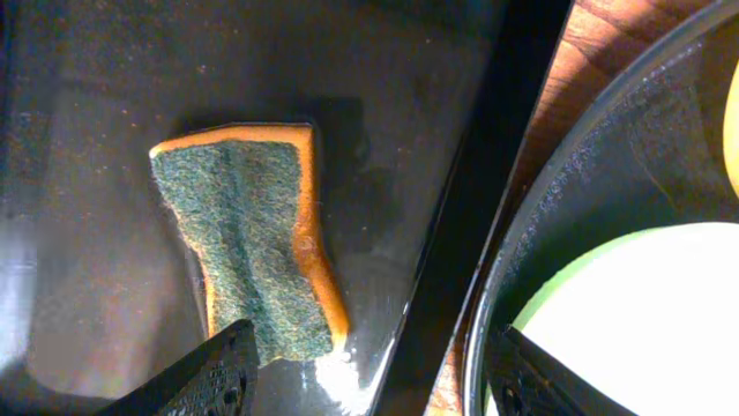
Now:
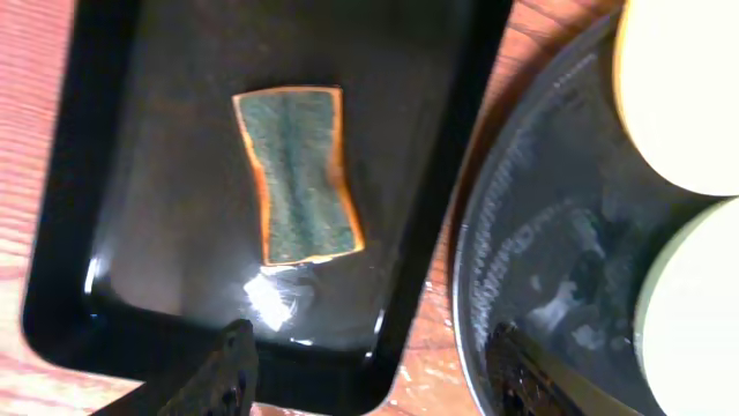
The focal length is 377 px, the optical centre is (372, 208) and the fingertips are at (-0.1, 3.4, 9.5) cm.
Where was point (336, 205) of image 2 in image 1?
[304, 296]
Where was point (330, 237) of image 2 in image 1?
[297, 340]
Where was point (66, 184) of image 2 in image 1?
out of view
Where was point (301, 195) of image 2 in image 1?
[256, 285]
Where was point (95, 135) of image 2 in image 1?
out of view
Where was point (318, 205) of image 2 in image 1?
[278, 299]
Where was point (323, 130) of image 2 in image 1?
[284, 197]
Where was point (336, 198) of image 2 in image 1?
[305, 285]
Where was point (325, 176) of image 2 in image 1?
[288, 257]
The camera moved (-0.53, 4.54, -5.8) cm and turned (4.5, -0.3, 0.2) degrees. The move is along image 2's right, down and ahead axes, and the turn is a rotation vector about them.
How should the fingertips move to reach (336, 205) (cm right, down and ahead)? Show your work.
Same point in image 1: (304, 296)
Lens distortion: small
With the camera's turn undone = (304, 296) rotated by (-4.5, 0.3, -0.2) degrees = (305, 328)
Parallax in y = 328 − 205 = 123 px
Pixels from centre = 328 − 208 = 120 px
Depth = (focal length × move down − pixels from centre × move ahead) / parallax = (377 × 4.54 − 120 × (-5.8)) / 123 = (1711.58 − (-696)) / 123 = 2407.58 / 123 = 19.6 cm
Right of the camera = (x − centre x) × depth / focal length = (336 − 372) × 19.6 / 377 = -1.9 cm
Down from the camera = (y − centre y) × depth / focal length = (205 − 208) × 19.6 / 377 = -0.2 cm
From the fingertips = (right, down, depth) − fingertips = (-1.9, -0.2, 19.6) − (-0.1, 3.4, 9.5) = (-1.8, -3.6, 10.1) cm
Between the fingers? no
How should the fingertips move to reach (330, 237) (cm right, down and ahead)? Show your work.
Same point in image 1: (297, 340)
Lens distortion: small
With the camera's turn undone = (297, 340) rotated by (-4.5, 0.3, -0.2) degrees = (297, 374)
Parallax in y = 374 − 237 = 137 px
Pixels from centre = 374 − 208 = 166 px
Depth = (focal length × move down − pixels from centre × move ahead) / parallax = (377 × 4.54 − 166 × (-5.8)) / 137 = (1711.58 − (-962.8)) / 137 = 2674.38 / 137 = 19.5 cm
Right of the camera = (x − centre x) × depth / focal length = (330 − 372) × 19.5 / 377 = -2.2 cm
Down from the camera = (y − centre y) × depth / focal length = (237 − 208) × 19.5 / 377 = 1.5 cm
From the fingertips = (right, down, depth) − fingertips = (-2.2, 1.5, 19.5) − (-0.1, 3.4, 9.5) = (-2.1, -1.9, 10.0) cm
Between the fingers? no
